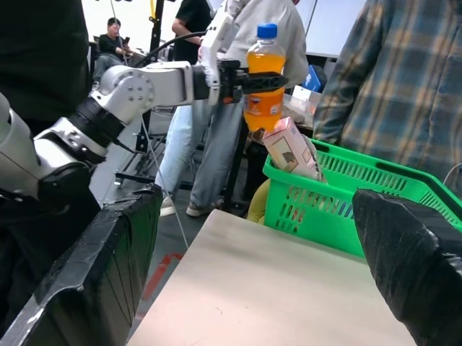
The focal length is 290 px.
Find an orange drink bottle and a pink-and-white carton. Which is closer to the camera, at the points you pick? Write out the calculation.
Orange drink bottle: pixel (263, 104), depth ≈ 45.2 cm
Pink-and-white carton: pixel (293, 147), depth ≈ 51.1 cm
Compare the depths: 45.2 < 51.1
Closer: orange drink bottle
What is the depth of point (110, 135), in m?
0.352
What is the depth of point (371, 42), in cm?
82.0
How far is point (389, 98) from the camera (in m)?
0.821
